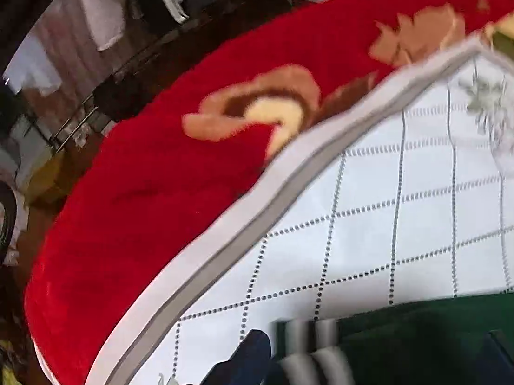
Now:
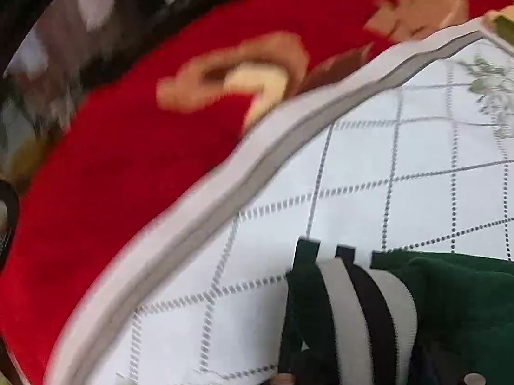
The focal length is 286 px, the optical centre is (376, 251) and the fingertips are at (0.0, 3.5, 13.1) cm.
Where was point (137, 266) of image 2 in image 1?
[177, 281]
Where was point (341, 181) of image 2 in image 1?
[355, 203]
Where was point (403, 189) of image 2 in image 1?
[409, 207]
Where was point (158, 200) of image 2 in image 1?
[191, 224]
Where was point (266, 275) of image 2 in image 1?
[294, 285]
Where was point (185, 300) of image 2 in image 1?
[223, 309]
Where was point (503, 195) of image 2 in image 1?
[499, 207]
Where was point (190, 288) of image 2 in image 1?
[228, 299]
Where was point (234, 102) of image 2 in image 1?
[256, 131]
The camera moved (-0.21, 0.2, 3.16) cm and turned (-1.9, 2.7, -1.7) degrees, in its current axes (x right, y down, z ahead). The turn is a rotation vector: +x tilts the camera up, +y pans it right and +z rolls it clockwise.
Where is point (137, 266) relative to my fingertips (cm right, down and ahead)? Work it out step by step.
In image 1: (177, 281)
Lens distortion: too large to triangulate
Depth by eye ≈ 13.9 cm
Right of the camera ≈ -15.7 cm
Down from the camera ≈ 1.0 cm
From the fingertips = (right, down, depth) - fingertips = (-15.7, 1.0, 13.9) - (0.0, 3.5, 13.1) = (-15.7, -2.5, 0.8) cm
If I closed now, would that point be between the fingertips? no
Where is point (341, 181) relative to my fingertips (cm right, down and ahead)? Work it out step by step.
In image 1: (355, 203)
Lens distortion: too large to triangulate
Depth by eye ≈ 19.3 cm
Right of the camera = (x - centre x) × depth / focal length = (341 - 376) × 19.3 / 286 = -2.4 cm
Down from the camera = (y - centre y) × depth / focal length = (181 - 251) × 19.3 / 286 = -4.7 cm
From the fingertips = (right, down, depth) - fingertips = (-2.4, -4.7, 19.3) - (0.0, 3.5, 13.1) = (-2.4, -8.2, 6.2) cm
If I closed now, would that point be between the fingertips? no
